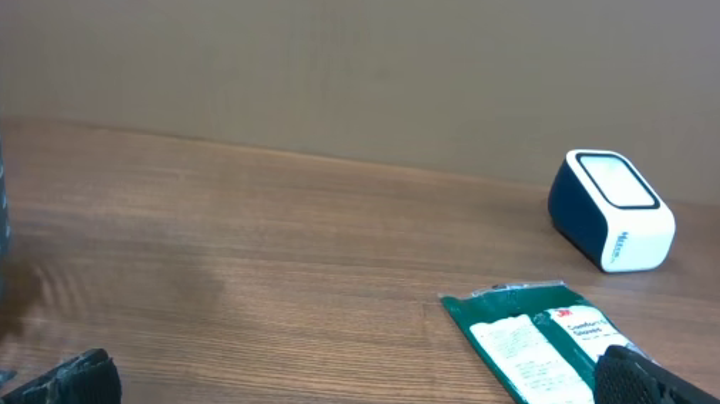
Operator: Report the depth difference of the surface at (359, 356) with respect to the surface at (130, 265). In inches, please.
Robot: -2.0 inches
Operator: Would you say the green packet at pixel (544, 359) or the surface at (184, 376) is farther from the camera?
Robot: the green packet at pixel (544, 359)
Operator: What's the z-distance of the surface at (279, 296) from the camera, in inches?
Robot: 14.3 inches
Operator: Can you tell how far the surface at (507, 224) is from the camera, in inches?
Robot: 20.5 inches
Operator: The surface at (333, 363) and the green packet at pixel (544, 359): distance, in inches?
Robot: 6.0 inches
